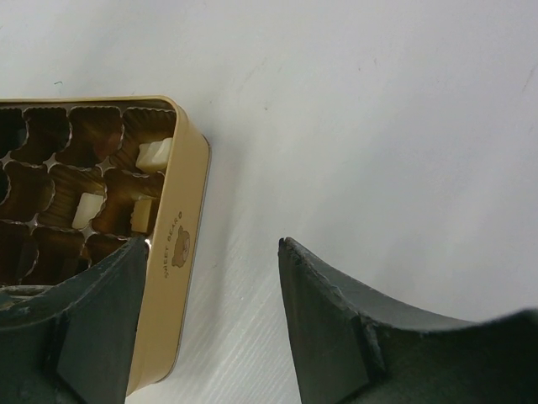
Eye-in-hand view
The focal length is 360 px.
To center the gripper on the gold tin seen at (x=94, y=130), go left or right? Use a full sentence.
To bring the tool in line with the gold tin seen at (x=94, y=130), nudge it left.
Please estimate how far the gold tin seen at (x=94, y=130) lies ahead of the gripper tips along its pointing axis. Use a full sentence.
Projected onto the approach axis, the distance from the fingertips to the gold tin seen at (x=94, y=130) comes to 12.4 centimeters.
